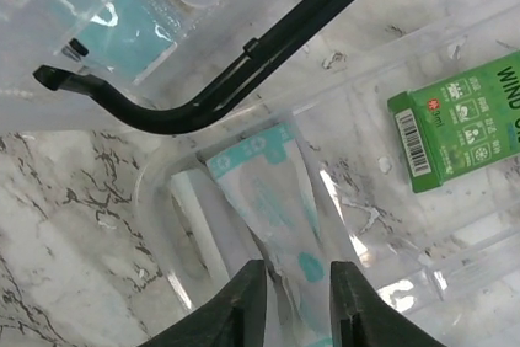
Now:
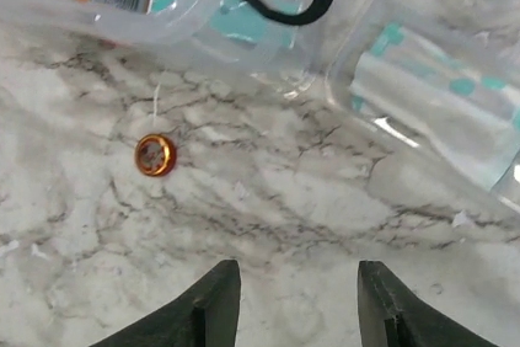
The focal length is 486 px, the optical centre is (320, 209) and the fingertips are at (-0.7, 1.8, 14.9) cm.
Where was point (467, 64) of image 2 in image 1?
[331, 238]
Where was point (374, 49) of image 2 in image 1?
[240, 148]
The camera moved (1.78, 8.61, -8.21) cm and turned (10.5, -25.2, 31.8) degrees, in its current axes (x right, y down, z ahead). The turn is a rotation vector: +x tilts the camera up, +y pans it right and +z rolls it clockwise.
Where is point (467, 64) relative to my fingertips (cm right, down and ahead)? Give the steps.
In image 1: (331, 238)
Lens distortion: small
Without the rotation = (331, 238) rotated by (-10.5, 25.2, -31.8) degrees = (598, 258)
Parallax in y = 258 - 64 = 194 px
Pixels from centre = 258 - 209 = 49 px
Depth = (focal length × move down - pixels from centre × move ahead) / parallax = (486 × 8.61 - 49 × (-8.21)) / 194 = (4184.46 - (-402.29)) / 194 = 4586.75 / 194 = 23.6 cm
Right of the camera = (x - centre x) × depth / focal length = (467 - 320) × 23.6 / 486 = 7.1 cm
Down from the camera = (y - centre y) × depth / focal length = (64 - 209) × 23.6 / 486 = -7.0 cm
Offset = (right, down, depth) - fingertips = (7.1, -7.0, 23.6) - (-0.7, 1.8, 14.9) = (7.8, -8.8, 8.7) cm
Would closing now pinch that exact spot? no
